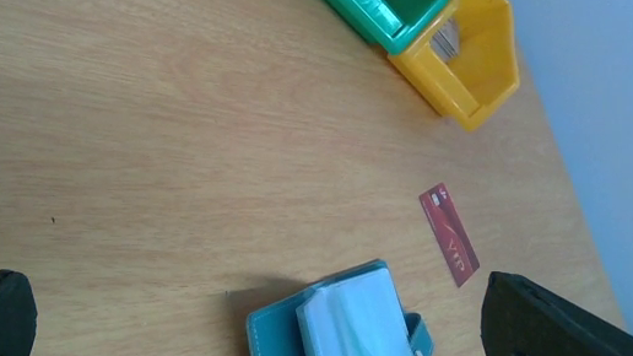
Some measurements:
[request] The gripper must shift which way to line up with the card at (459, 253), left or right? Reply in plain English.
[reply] To line up with the card at (459, 253), the gripper must shift right.
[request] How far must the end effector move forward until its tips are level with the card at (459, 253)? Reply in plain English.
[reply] The forward distance from the fingertips along the approach axis to the card at (459, 253) is 27 centimetres.
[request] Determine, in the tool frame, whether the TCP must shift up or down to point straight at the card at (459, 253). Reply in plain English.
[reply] In the tool frame, the vertical direction toward the card at (459, 253) is down.
